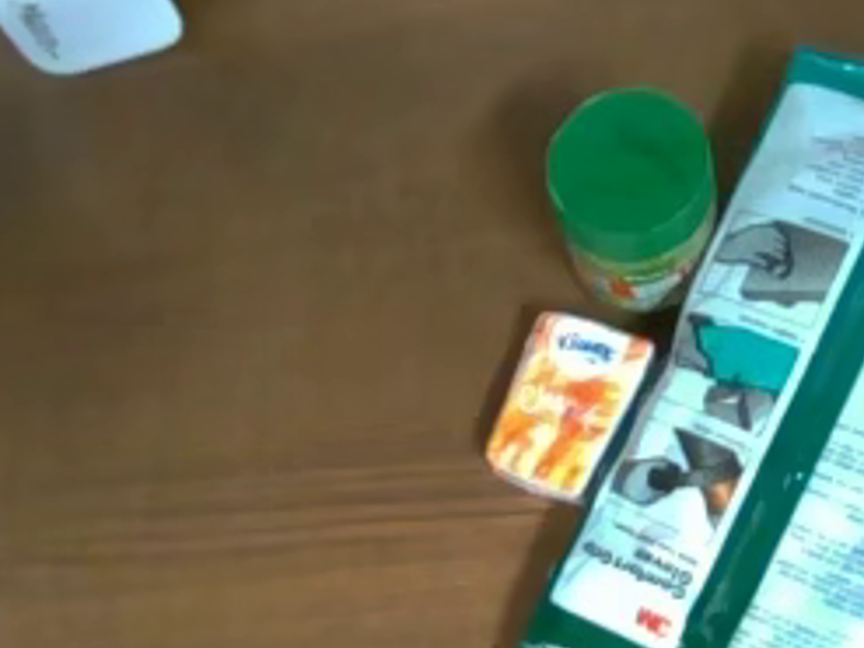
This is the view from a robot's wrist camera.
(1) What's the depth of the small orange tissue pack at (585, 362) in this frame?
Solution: Approx. 50 cm
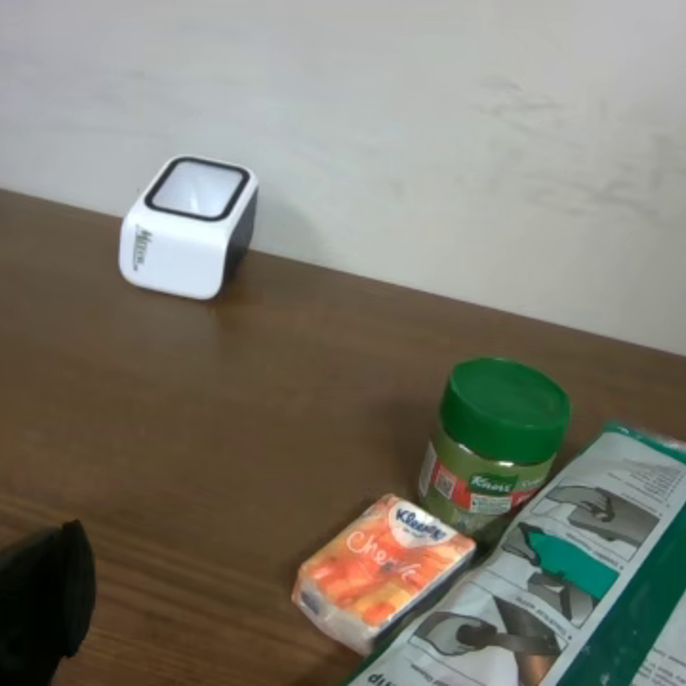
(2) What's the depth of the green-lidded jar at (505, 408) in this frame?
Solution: Approx. 31 cm
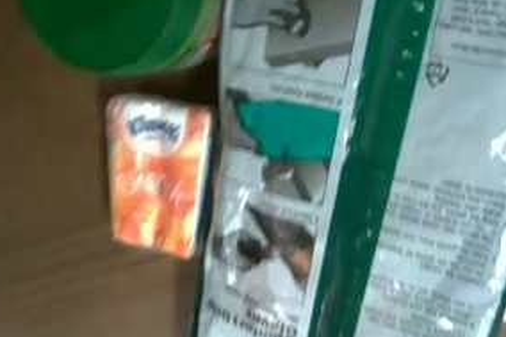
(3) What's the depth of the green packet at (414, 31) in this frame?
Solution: Approx. 20 cm
